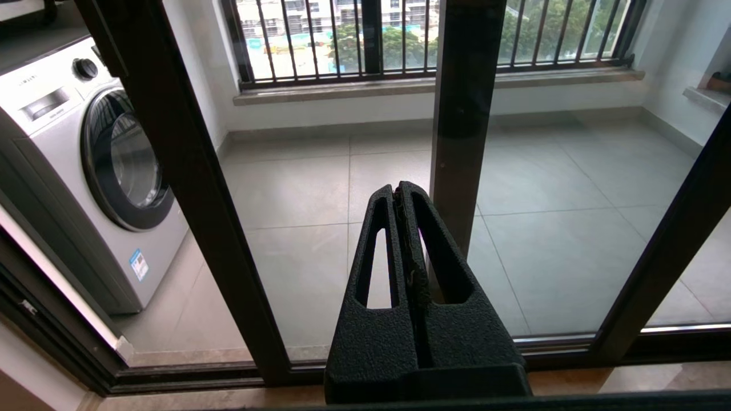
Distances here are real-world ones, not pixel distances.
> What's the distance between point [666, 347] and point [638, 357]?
77 mm
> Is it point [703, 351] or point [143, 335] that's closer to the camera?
point [703, 351]
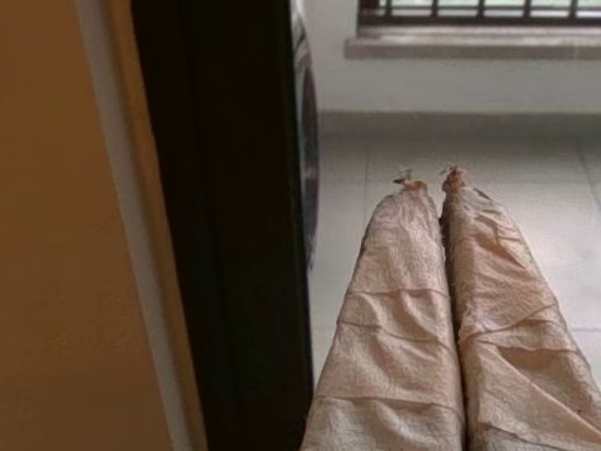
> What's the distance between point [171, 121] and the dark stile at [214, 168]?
49 mm
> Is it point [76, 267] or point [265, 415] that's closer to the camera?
point [76, 267]
